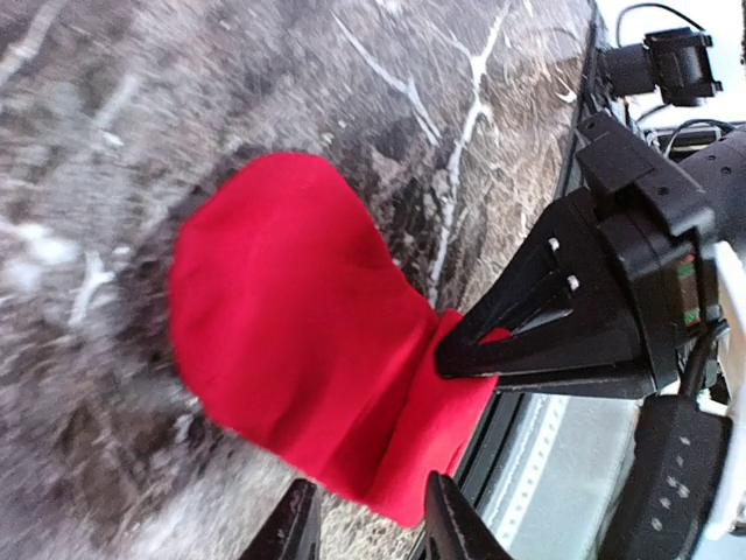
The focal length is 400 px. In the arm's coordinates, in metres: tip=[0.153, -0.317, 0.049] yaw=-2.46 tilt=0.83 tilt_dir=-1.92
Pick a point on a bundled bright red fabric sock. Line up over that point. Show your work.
Bundled bright red fabric sock: pixel (304, 337)
Going straight down, the gripper lands at: (293, 447)
Error right in the image ≈ 0.008 m
Error up in the image ≈ 0.035 m
Image right, in the arm's axes = (cos(yaw), sin(yaw)) = (cos(-2.46), sin(-2.46)) = (-0.777, -0.630)
Image up, in the arm's axes = (-sin(yaw), cos(yaw)) = (0.630, -0.777)
Move = error right × image right + error up × image up = 0.008 × (-0.777, -0.630) + 0.035 × (0.630, -0.777) = (0.016, -0.032) m
Target = tip + move = (0.153, -0.317) + (0.016, -0.032) = (0.169, -0.349) m
Length of the move = √(0.016² + (-0.032)²) = 0.036 m
Already lined up (within 0.02 m)? 0.036 ≥ 0.02, so no
